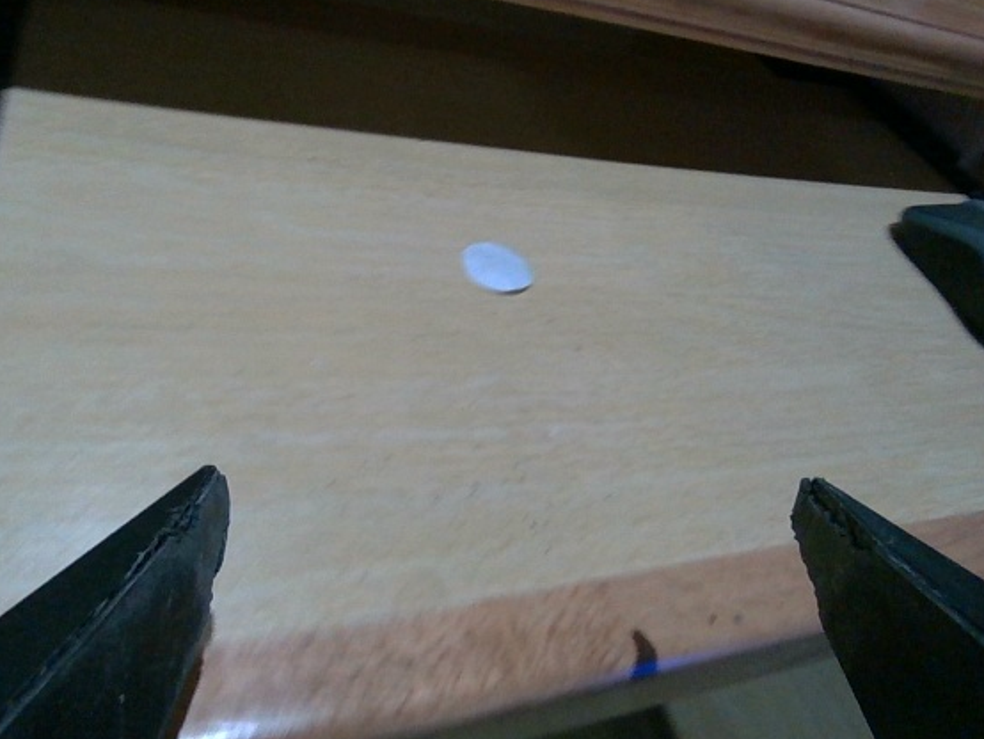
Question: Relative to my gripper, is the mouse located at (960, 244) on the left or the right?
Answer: The mouse located at (960, 244)? right.

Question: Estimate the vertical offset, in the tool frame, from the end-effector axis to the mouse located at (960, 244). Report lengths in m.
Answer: Move 0.052 m down.

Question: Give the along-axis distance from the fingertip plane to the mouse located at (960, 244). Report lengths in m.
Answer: Roughly 0.233 m ahead of the tips.

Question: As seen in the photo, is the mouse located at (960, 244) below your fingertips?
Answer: No.

